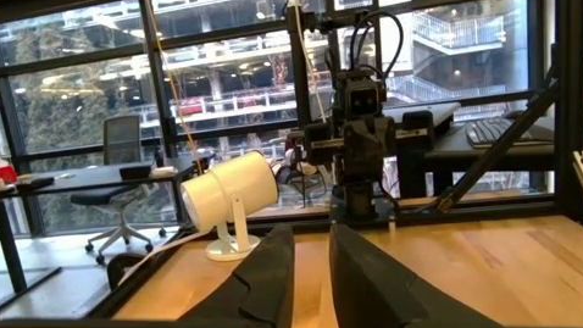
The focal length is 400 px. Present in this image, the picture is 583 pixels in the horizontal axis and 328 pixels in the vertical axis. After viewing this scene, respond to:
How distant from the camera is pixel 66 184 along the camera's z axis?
1.98 meters

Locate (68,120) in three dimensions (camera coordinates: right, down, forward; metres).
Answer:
(-1.741, -0.344, 2.984)

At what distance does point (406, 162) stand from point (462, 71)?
1897mm

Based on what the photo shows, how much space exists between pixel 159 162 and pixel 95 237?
2.590 ft

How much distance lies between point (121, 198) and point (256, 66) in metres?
1.29

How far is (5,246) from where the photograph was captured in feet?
7.57

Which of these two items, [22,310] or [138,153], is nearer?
[22,310]

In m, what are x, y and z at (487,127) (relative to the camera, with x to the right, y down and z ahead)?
(0.628, -0.117, 1.307)

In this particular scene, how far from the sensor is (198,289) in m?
0.60

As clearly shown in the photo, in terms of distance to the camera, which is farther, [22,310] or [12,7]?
[12,7]

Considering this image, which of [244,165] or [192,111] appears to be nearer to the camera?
[244,165]

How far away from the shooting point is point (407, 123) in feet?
2.00

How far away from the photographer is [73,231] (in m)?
3.19

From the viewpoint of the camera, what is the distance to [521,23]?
2.61 metres

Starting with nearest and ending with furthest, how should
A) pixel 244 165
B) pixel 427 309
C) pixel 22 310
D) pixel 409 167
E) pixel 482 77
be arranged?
pixel 427 309, pixel 244 165, pixel 409 167, pixel 22 310, pixel 482 77

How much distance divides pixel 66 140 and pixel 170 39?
46.36 inches

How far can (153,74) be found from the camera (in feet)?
9.25

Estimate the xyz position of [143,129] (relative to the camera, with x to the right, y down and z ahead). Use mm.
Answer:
(-1130, -259, 2946)

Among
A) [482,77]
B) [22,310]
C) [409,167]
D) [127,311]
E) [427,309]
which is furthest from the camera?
[482,77]

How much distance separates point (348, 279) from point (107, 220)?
135.96 inches

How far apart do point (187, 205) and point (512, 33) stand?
267.2cm

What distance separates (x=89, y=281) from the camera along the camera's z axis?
7.908 feet

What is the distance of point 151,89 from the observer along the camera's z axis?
9.473 feet
